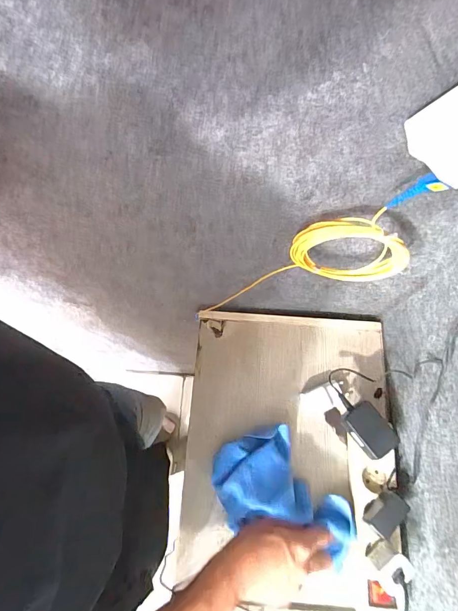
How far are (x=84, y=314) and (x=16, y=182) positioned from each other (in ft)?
1.373

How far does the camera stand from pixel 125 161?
11.75 inches

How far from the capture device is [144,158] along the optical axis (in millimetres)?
294

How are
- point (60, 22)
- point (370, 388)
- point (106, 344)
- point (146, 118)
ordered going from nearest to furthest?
point (60, 22) < point (146, 118) < point (370, 388) < point (106, 344)

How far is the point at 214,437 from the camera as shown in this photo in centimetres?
56.6

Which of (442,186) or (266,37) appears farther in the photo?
(442,186)

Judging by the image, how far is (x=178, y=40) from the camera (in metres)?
0.199

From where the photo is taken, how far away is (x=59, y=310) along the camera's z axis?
27.86 inches

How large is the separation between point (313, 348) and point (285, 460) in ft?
0.570

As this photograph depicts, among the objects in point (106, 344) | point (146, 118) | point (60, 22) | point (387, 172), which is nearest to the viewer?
point (60, 22)

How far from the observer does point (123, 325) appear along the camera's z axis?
0.790 m

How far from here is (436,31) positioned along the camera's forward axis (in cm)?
18.5

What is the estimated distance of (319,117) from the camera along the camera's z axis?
243 mm

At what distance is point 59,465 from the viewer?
0.976 ft

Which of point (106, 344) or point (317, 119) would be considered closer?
point (317, 119)

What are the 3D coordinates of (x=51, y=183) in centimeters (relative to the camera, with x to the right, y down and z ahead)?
(-16.0, -11.0, 33.7)

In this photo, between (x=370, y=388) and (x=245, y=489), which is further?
(x=370, y=388)

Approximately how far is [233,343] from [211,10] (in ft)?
1.575

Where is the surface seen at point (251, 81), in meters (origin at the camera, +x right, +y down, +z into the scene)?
(0.014, -0.134, 0.221)

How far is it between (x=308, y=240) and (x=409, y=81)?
0.149 metres

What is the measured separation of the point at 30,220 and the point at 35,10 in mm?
247

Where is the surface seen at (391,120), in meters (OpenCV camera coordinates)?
(0.105, -0.120, 0.241)

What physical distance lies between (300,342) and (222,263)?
0.699 feet
